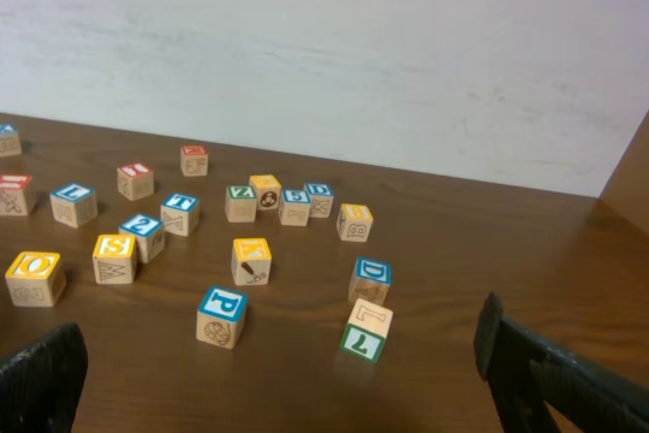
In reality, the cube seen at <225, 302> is 3 cm wide.
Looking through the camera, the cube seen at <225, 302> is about 29 cm away.
